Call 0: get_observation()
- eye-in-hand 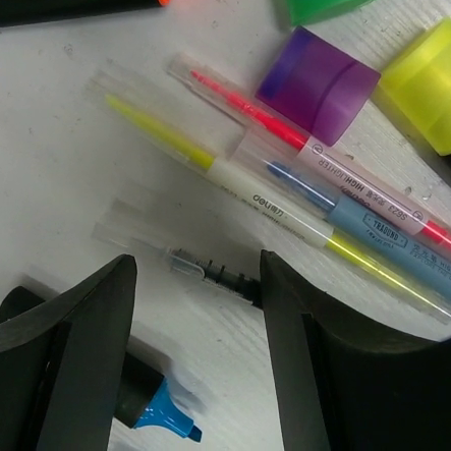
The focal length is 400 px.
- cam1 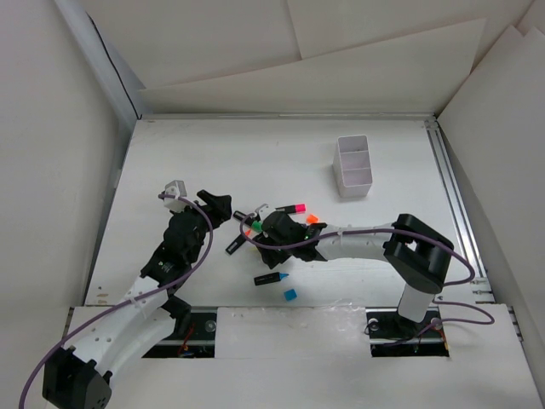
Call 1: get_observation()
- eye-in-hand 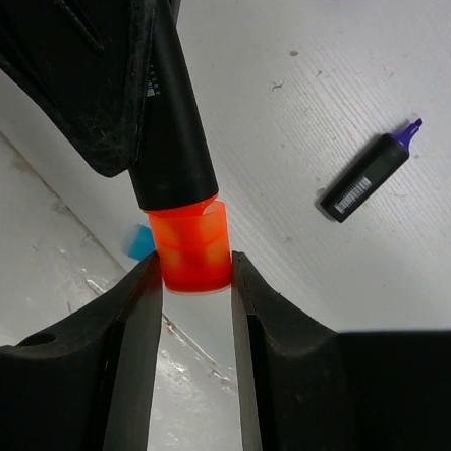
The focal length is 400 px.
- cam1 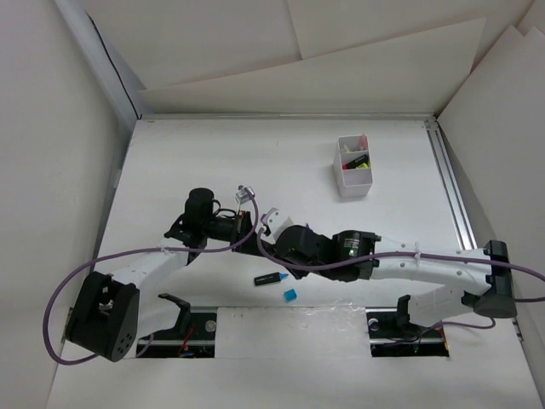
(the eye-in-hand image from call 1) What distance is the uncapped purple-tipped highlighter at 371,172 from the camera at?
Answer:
~30.6 centimetres.
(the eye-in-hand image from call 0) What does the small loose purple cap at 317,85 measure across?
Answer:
~3.0 centimetres.
